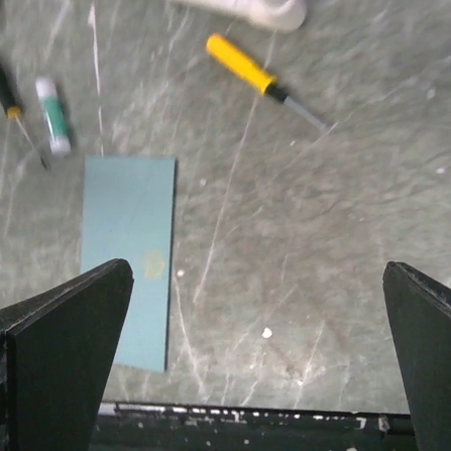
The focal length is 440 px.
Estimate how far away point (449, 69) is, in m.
0.376
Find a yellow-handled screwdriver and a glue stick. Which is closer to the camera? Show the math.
Yellow-handled screwdriver: at (223, 49), depth ≈ 41.8 cm
Glue stick: at (44, 85), depth ≈ 48.7 cm
Compare the depths: 41.8 < 48.7
Closer: yellow-handled screwdriver
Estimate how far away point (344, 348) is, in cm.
40.1
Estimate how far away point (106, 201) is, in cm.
47.0
